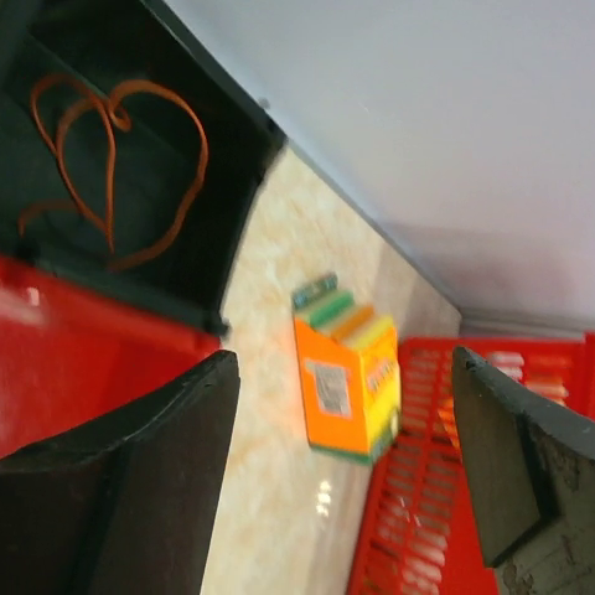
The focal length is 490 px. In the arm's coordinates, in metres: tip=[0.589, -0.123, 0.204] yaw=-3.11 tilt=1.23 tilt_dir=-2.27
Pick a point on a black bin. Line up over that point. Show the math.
Black bin: pixel (228, 236)
Where the gripper would land: (132, 335)
Gap right in the picture ~ 0.095 m
Gap up in the picture ~ 0.044 m
Picture right, in the arm's axes = (cos(yaw), sin(yaw)) = (cos(-3.11), sin(-3.11)) = (-1.000, -0.032)
Picture up, in the arm's axes = (-sin(yaw), cos(yaw)) = (0.032, -1.000)
Move = gap right * picture right + gap up * picture up = 0.095 * (-1.000, -0.032) + 0.044 * (0.032, -1.000) = (-0.094, -0.047) m
New position = tip + move = (0.589, -0.123) + (-0.094, -0.047) = (0.495, -0.170) m
Distance to move = sqrt((-0.094)**2 + (-0.047)**2) = 0.105 m
Lined up already (within 0.02 m)? 0.105 >= 0.02, so no
